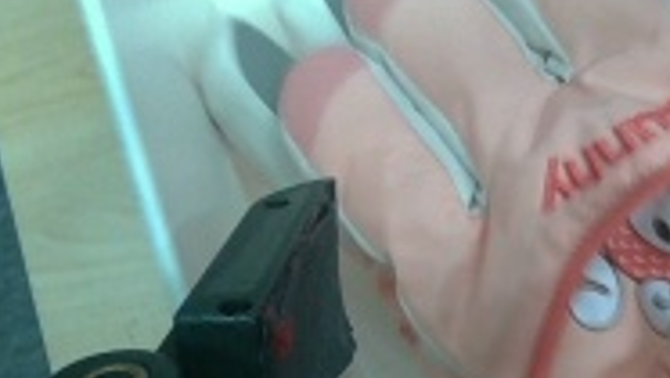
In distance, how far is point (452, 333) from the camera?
0.491 feet

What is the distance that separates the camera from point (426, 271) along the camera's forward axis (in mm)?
152

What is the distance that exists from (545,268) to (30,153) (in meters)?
0.185

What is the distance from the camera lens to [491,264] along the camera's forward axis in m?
0.147

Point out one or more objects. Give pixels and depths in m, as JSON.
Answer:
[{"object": "glove", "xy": [549, 149], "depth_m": 0.149}]

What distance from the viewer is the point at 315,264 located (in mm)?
96

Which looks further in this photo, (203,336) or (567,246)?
(567,246)

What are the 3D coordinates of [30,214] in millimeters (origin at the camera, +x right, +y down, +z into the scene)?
(-93, 8, 259)

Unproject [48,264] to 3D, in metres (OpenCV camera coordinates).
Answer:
(-0.086, 0.024, 0.253)

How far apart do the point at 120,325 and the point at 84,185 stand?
0.048 metres

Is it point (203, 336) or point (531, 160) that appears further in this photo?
point (531, 160)

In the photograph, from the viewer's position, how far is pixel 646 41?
158mm

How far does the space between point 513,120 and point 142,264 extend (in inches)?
5.36

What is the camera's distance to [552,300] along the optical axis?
0.463ft

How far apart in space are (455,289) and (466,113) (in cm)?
3.7

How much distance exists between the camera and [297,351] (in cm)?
8.6

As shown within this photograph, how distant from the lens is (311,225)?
9.7 cm
